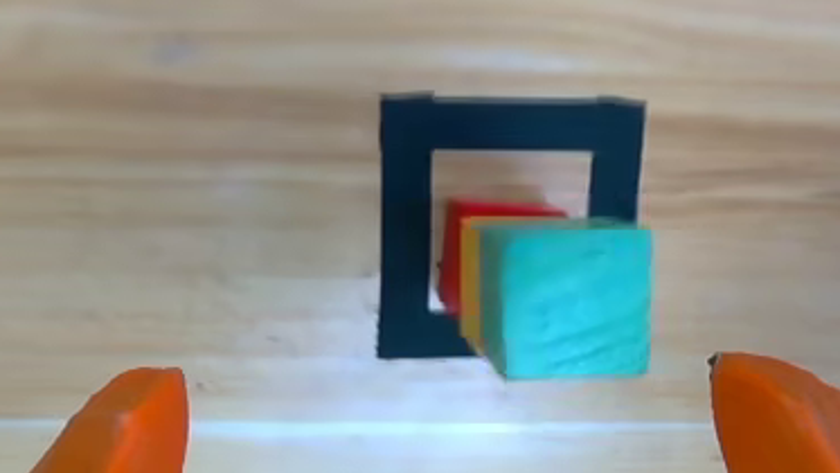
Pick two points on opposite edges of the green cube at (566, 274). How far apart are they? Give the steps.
Physical span: about 4.2 cm
Edges: (566, 219), (566, 377)
Apparent span = 377 - 219 = 158 px
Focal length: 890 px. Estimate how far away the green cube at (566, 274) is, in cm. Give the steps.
Distance = focal length * physical span / apparent span = 890 * 4.2 / 158 = 23.7 cm
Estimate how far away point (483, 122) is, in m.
0.341
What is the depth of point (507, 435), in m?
0.370
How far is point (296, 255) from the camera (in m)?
0.349
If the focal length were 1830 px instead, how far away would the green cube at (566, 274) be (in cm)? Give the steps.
Distance = focal length * physical span / apparent span = 1830 * 4.2 / 158 = 48.6 cm
